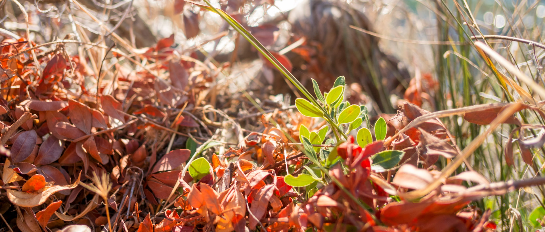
[request] In terms of distance to the camera, which is greater: the red leaf at column 44, row 104 or the small green leaflet at column 299, row 179?
[reply] The red leaf, by depth.
[request] How far does the camera sit from the red-tinged leaf at column 36, row 195? In cm, please.
[reply] Maybe 20.8 cm.
[request] Let me know the length of the red-tinged leaf at column 36, row 195. In cm, please.
[reply] 4.4 cm or so.
[request] Whats the length of the small green leaflet at column 299, row 179
In cm, please.
[reply] Somewhere around 1.9 cm.
